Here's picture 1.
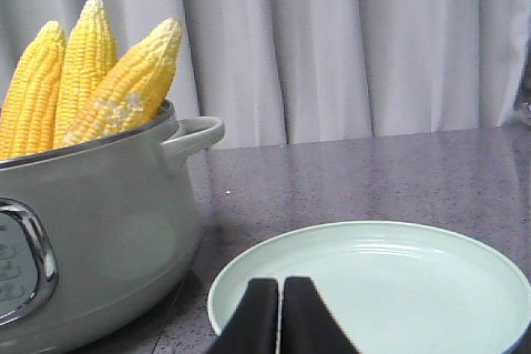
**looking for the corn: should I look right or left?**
Left.

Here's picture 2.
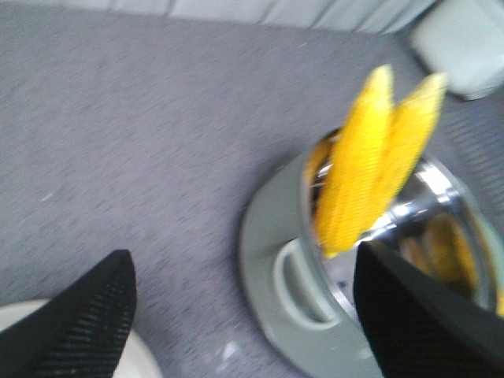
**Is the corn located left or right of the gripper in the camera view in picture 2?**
Right.

